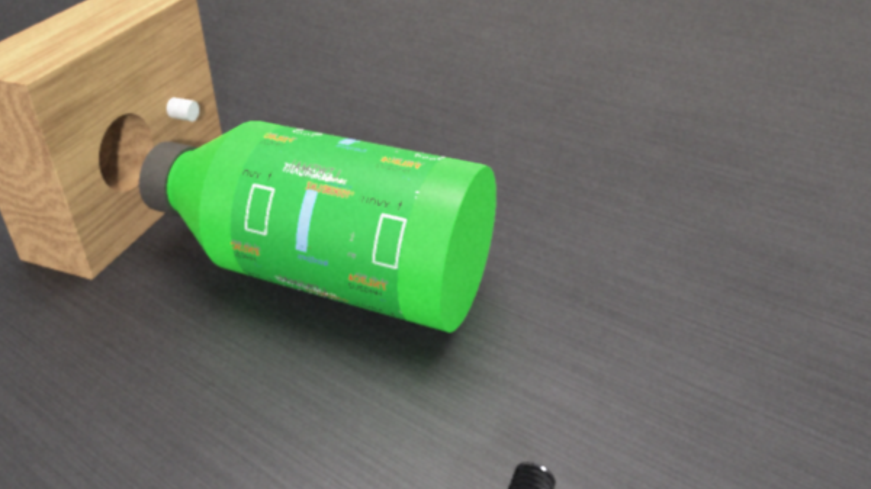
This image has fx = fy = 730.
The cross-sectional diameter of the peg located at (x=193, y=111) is 0.01 meters.
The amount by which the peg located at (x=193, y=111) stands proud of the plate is 0.01 meters.
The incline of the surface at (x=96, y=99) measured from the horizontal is 90 degrees.
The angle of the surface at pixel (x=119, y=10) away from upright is 90 degrees.
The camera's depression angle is 38 degrees.
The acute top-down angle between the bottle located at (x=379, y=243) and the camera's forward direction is 69 degrees.
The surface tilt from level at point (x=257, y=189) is 44 degrees.
